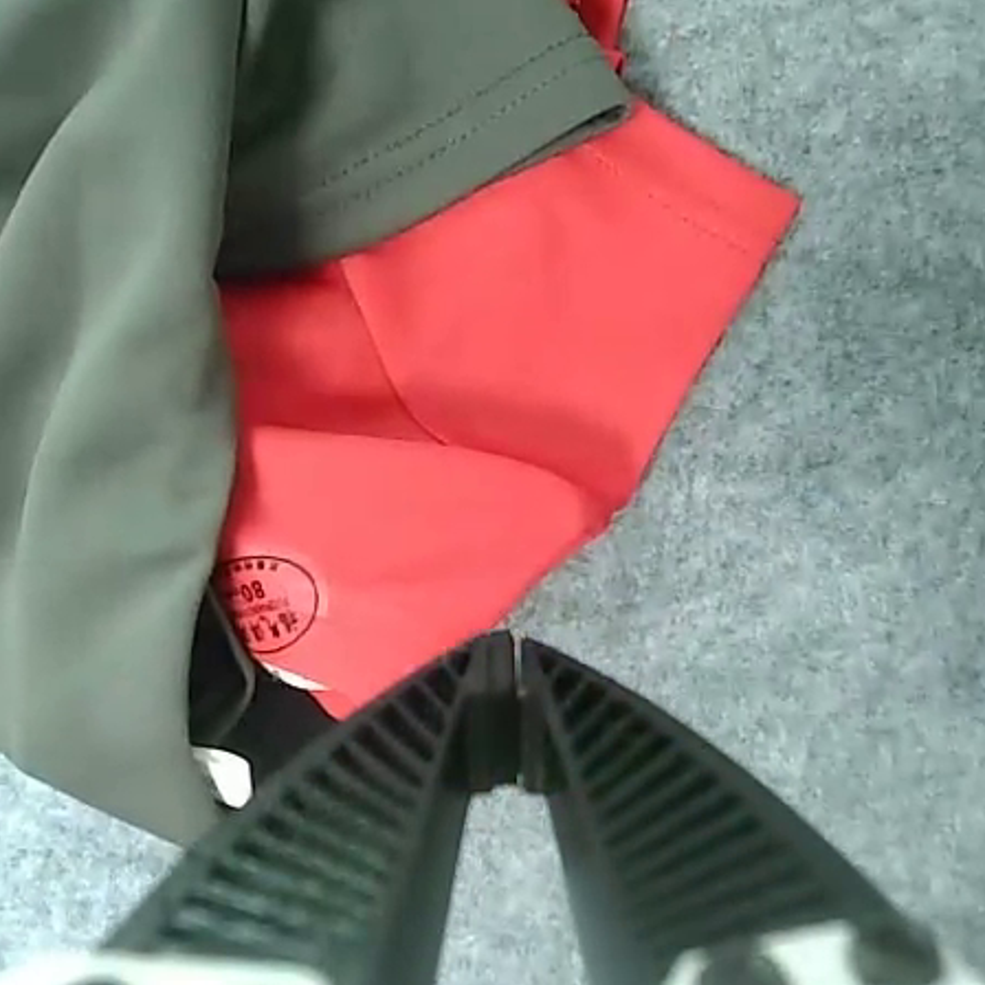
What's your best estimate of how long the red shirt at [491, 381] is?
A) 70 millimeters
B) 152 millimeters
B
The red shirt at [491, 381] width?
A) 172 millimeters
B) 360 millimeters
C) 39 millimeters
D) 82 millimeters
D
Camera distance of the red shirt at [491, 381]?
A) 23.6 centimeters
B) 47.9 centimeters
A
